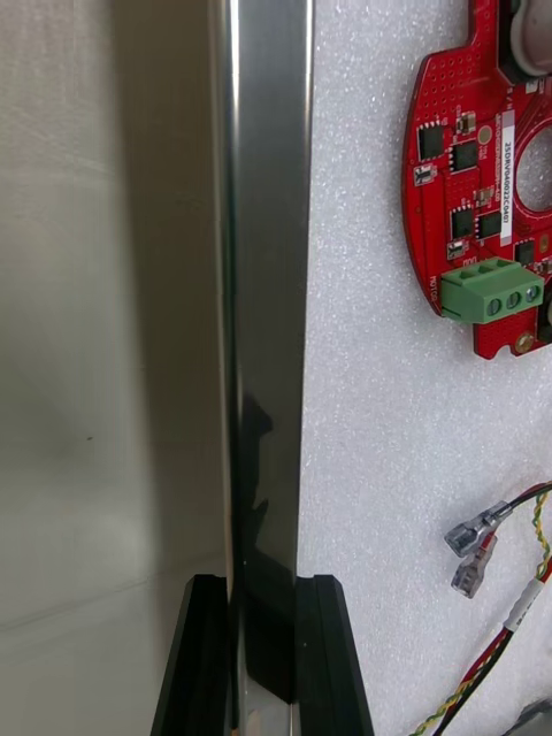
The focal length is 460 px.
The depth offset of point (467,641) relative to point (211,311) is 100 millimetres.
The depth offset of point (211,522) relative to point (179,308) is 22 millimetres.
The depth offset of point (370,439) relative to point (322,260) is 26 millimetres.
The real-world distance between point (211,311) and point (179,308) is approximately 7 millimetres.
Measured point to point, point (322,260) and point (467,641) are 189 millimetres apart.
Relative to the camera, point (365,257) sits at a depth of 111 millimetres.
Going straight from point (211,522) to point (365,257) covers 78 millimetres.
